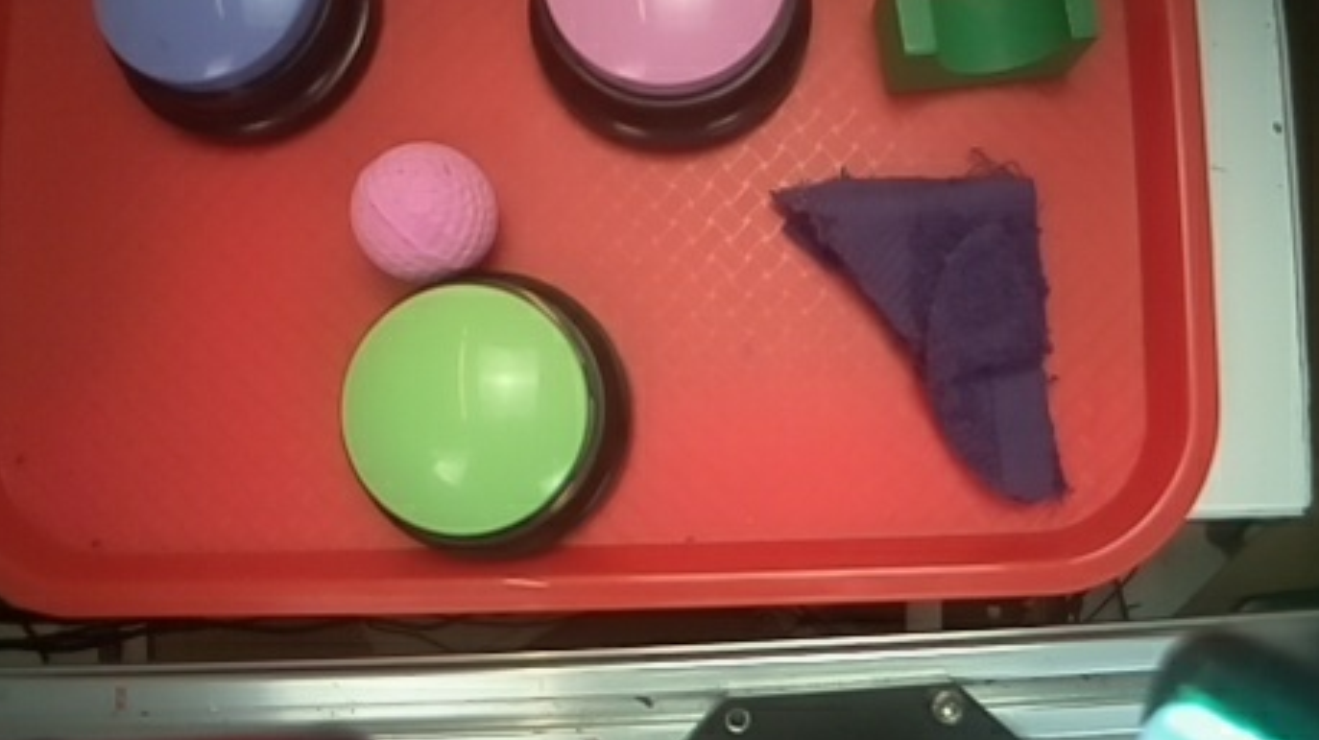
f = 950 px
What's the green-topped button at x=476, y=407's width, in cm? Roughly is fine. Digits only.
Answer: 8
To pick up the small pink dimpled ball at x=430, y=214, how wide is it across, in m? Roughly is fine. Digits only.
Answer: 0.04
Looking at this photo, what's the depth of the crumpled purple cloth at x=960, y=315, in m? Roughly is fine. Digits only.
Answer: 0.28
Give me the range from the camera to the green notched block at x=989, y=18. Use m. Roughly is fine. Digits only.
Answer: 0.28
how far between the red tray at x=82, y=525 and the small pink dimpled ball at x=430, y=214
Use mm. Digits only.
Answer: 158
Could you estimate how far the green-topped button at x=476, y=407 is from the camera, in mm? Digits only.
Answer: 258
